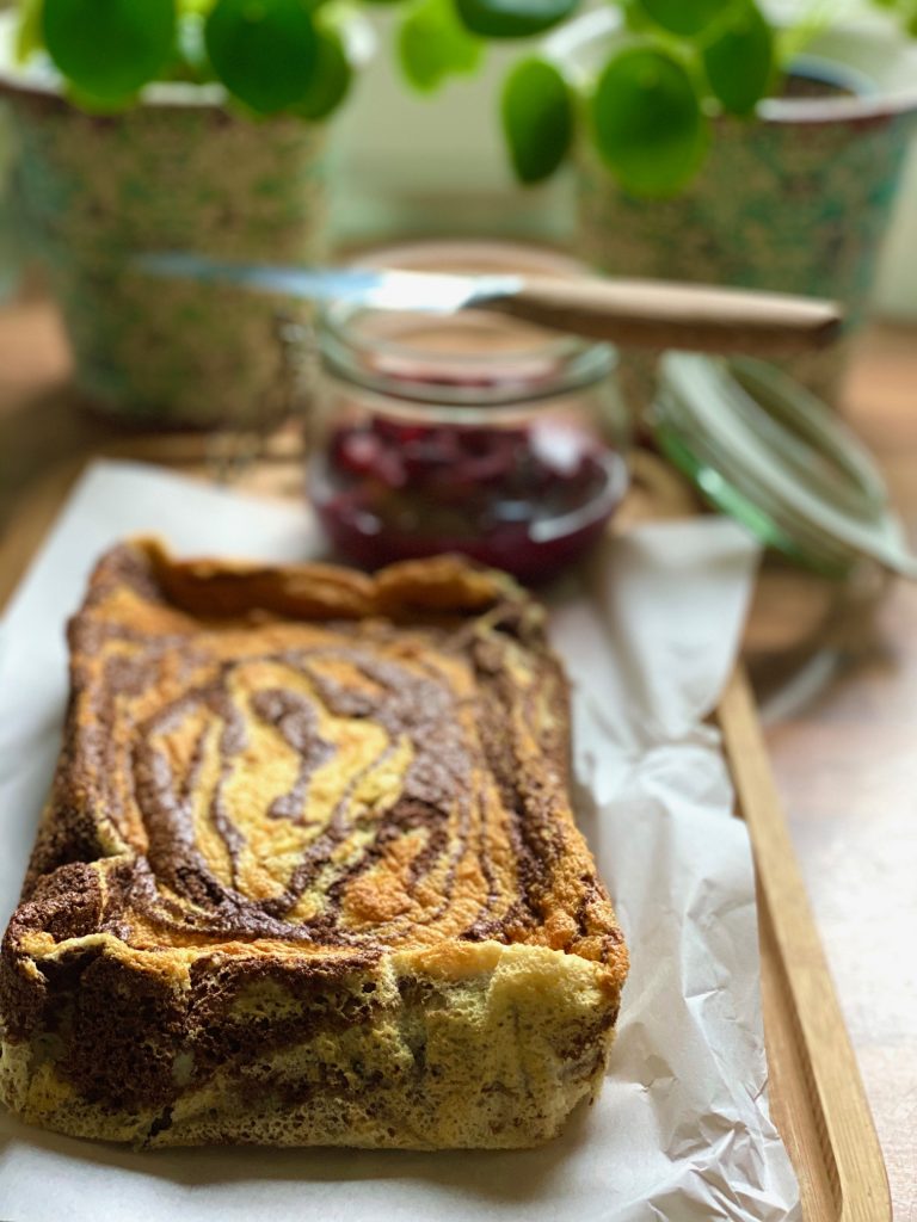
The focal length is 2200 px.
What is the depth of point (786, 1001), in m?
0.60
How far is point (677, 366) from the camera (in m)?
0.76
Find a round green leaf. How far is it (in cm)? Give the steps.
Position in the image: (648, 121)
Endpoints: (632, 47), (664, 195)
Size in pixels = √((664 - 632)² + (195 - 47)²) = 151 px
Real size ≈ 4.9 cm
Depth = focal length × real size / size in pixels = 2200 × 4.9 / 151 = 71.4 cm
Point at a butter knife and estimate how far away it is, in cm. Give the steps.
Position in the image: (549, 301)
Endpoints: (134, 261), (837, 329)
Size in pixels = √((837 - 134)² + (329 - 261)²) = 706 px
Real size ≈ 22.6 cm
Depth = focal length × real size / size in pixels = 2200 × 22.6 / 706 = 70.4 cm
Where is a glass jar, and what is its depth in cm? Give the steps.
Position in the image: (465, 429)
Endpoints: (320, 358), (619, 500)
Size in pixels = √((619 - 320)² + (500 - 358)²) = 331 px
Real size ≈ 11.0 cm
Depth = focal length × real size / size in pixels = 2200 × 11.0 / 331 = 73.1 cm
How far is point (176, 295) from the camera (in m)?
0.79
